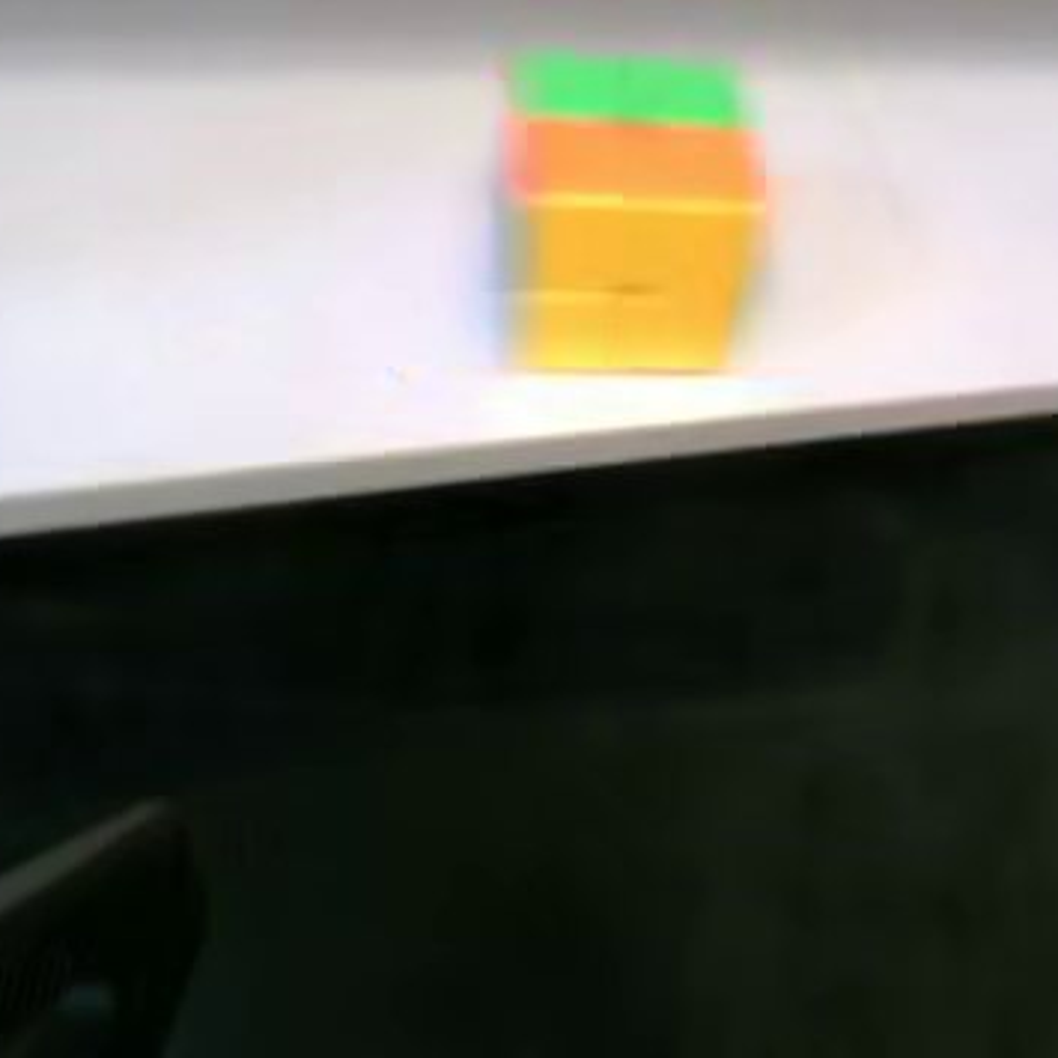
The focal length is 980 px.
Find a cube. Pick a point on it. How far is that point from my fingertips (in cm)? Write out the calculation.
Where the fingertips would meet: pixel (668, 831), depth ~ 9.9 cm
Cube: pixel (633, 177), depth ~ 19.3 cm
Ahead = object depth - fingertip depth = 19.3 - 9.9 = 9.4 cm
Right of the fingertips ~ -0.7 cm
Down from the fingertips ~ -10.1 cm
Total distance = sqrt(ahead**2 + right**2 + down**2) = sqrt(9.4**2 + (-0.7)**2 + (-10.1)**2) = 13.8 cm
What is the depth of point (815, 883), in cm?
26.4
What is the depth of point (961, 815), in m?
0.281
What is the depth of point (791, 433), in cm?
23.9
